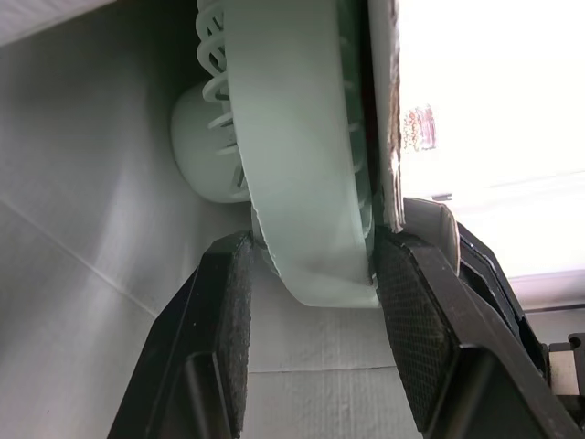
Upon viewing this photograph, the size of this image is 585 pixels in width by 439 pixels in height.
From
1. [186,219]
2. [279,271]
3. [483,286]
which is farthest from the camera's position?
[186,219]

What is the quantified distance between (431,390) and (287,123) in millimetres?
54

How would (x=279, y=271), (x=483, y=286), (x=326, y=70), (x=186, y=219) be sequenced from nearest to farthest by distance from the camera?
1. (x=326, y=70)
2. (x=279, y=271)
3. (x=483, y=286)
4. (x=186, y=219)

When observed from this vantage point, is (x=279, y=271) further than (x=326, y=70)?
Yes

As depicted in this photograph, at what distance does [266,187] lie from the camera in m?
0.07

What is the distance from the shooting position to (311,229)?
7.8 cm

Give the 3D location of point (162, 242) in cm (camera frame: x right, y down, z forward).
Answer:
(-4.3, 0.7, 11.7)

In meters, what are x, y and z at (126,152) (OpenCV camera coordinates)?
(-0.050, -0.020, 0.107)

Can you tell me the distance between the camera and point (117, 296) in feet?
0.32

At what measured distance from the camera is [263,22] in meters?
0.06

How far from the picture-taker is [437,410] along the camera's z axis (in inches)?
2.46

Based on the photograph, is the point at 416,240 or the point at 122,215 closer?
the point at 416,240

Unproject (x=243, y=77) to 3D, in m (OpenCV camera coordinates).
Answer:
(-0.009, -0.026, 0.066)

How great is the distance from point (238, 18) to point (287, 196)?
0.110 ft

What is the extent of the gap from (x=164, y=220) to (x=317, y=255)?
62mm

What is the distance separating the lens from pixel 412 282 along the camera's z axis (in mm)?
69

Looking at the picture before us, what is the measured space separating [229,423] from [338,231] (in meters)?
0.04

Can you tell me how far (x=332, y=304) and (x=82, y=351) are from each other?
0.206 feet

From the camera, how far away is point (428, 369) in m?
0.06

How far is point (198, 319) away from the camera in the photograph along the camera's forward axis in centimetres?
6.7

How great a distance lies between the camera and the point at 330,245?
81mm

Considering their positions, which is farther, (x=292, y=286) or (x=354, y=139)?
(x=292, y=286)

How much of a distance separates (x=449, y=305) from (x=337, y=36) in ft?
0.16
